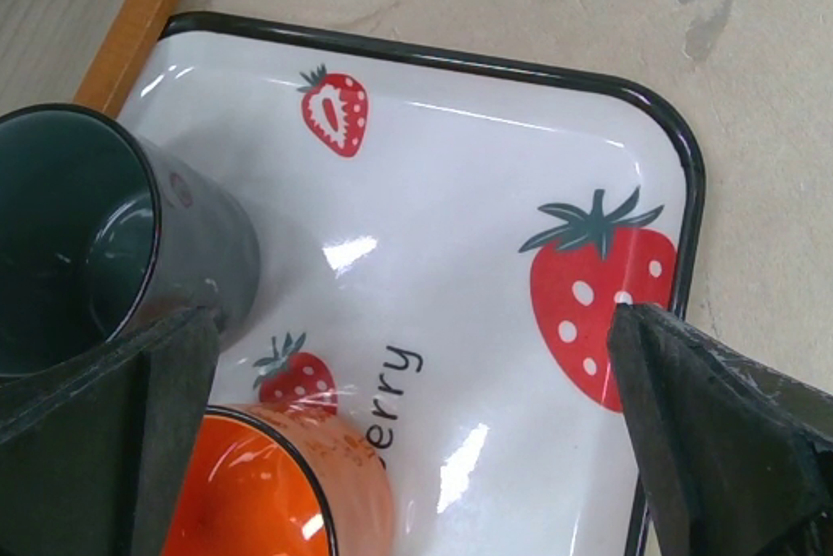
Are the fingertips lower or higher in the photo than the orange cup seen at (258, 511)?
The fingertips are higher in the photo.

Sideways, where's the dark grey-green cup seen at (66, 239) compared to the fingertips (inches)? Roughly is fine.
I'd say 6 inches to the left.

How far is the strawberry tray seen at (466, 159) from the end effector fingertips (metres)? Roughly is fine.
It's 0.15 metres.

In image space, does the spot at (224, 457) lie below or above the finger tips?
The spot at (224, 457) appears below the finger tips in the photo.

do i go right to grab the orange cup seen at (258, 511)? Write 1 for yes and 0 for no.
0

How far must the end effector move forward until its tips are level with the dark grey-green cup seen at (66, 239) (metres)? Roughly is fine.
0.10 metres along the approach axis.

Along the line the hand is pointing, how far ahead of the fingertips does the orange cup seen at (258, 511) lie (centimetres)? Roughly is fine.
The orange cup seen at (258, 511): 1 centimetre.

